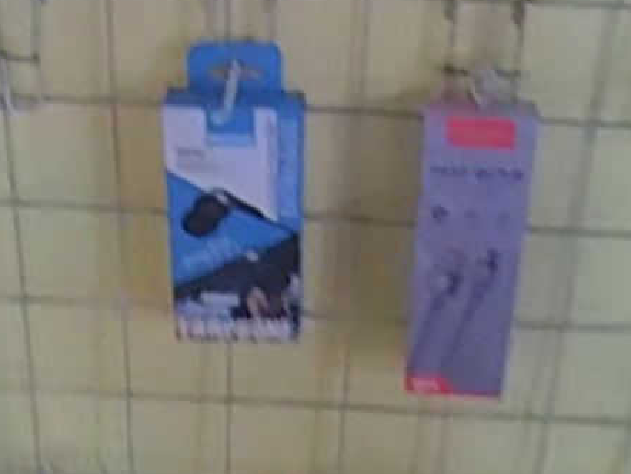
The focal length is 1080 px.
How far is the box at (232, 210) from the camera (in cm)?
53.0
